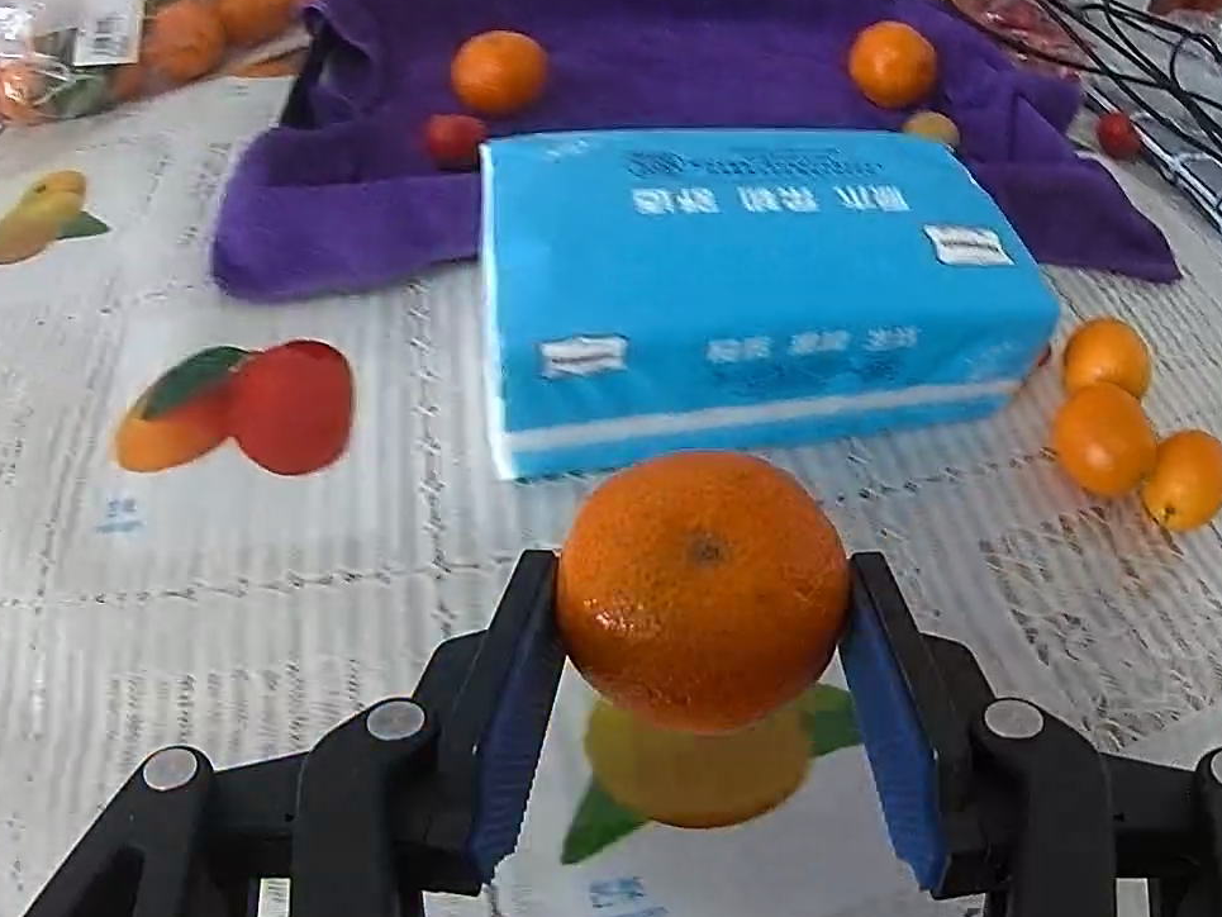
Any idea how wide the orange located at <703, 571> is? Around 1.6 inches.
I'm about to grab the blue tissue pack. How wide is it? Around 3.6 inches.
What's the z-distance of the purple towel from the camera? Around 8.7 inches.
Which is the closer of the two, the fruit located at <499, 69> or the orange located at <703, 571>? The orange.
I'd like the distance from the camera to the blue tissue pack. Around 7.1 inches.
